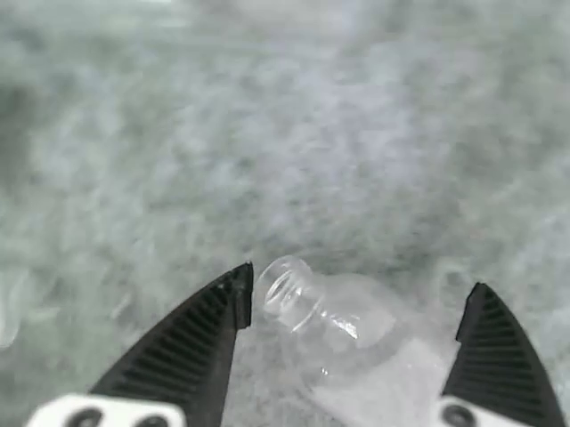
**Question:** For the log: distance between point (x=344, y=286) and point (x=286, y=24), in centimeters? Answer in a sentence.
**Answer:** Point (x=344, y=286) and point (x=286, y=24) are 9.0 cm apart.

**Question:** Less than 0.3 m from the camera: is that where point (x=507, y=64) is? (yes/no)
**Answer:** Yes.

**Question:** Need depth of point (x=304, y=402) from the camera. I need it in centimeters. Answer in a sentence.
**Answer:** The depth of point (x=304, y=402) is 16.3 cm.

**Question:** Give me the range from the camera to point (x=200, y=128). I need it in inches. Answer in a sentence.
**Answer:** The distance between the lens and point (x=200, y=128) is 4.8 in.

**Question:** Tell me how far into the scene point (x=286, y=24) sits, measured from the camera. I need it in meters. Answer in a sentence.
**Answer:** The range from the camera to point (x=286, y=24) is 0.118 m.

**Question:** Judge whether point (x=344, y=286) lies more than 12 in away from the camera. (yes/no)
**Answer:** No.

